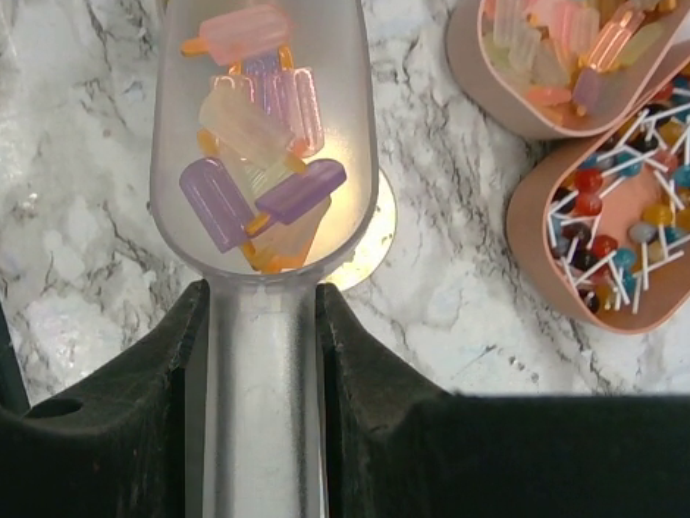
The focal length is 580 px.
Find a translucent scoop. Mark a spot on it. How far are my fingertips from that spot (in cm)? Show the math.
Where the fingertips would meet: pixel (272, 295), depth ≈ 14.9 cm
Translucent scoop: pixel (263, 399), depth ≈ 12.4 cm
Forward = object depth - fingertip depth = 12.4 - 14.9 = -2.5 cm
Right of the fingertips ≈ -0.1 cm
Down from the fingertips ≈ 1.9 cm
Total distance = √(forward² + right² + down²) = √((-2.5)² + (-0.1)² + 1.9²) = 3.1 cm
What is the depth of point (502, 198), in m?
0.34
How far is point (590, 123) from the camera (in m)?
0.30
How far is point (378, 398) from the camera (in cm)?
7.6
